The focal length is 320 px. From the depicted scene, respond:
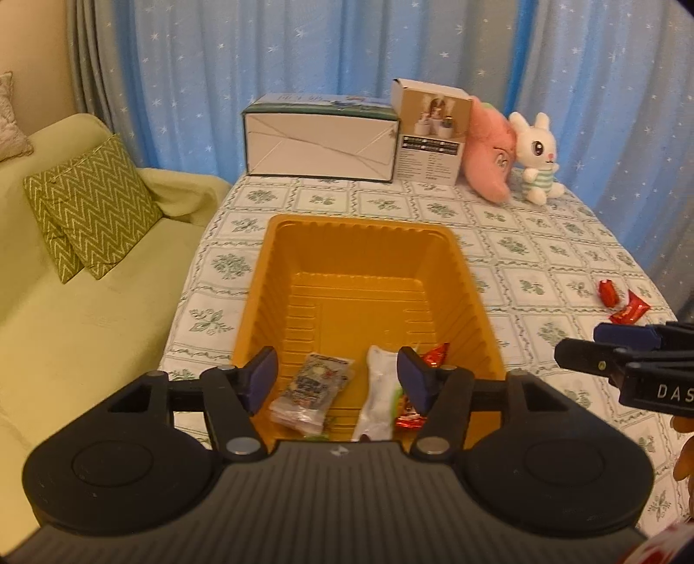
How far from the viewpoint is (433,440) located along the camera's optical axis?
0.061 metres

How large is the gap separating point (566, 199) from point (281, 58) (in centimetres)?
83.0

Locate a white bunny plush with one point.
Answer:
(538,155)

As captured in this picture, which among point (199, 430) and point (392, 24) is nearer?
point (199, 430)

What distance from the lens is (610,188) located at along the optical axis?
72.3 centimetres

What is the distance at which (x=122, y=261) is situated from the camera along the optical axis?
866 millimetres

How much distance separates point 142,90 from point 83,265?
2.172 feet

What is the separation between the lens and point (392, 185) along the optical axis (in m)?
0.574

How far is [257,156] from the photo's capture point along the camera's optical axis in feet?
1.790

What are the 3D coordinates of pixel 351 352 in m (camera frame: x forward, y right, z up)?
(0.313, 0.013, -0.077)

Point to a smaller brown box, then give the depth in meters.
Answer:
[430,129], 0.530 meters

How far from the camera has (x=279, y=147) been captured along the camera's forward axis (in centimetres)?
53.6

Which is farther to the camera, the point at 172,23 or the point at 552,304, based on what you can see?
the point at 172,23

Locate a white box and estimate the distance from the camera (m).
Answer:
(321, 138), 0.528 m

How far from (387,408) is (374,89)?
2.724ft

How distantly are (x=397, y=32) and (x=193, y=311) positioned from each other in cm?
78.6

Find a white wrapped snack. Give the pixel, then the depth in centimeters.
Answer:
[378,393], 25.1 centimeters

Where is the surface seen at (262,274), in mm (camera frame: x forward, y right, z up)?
(291, -70, -1)

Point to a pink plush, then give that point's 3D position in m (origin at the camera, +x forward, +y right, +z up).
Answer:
(488, 151), at (0.554, 0.294, 0.240)

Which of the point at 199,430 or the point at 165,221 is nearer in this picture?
the point at 199,430

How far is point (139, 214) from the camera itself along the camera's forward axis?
3.083 ft

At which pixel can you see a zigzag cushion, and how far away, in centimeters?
(87, 208), 76.0 centimeters

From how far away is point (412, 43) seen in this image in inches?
25.94
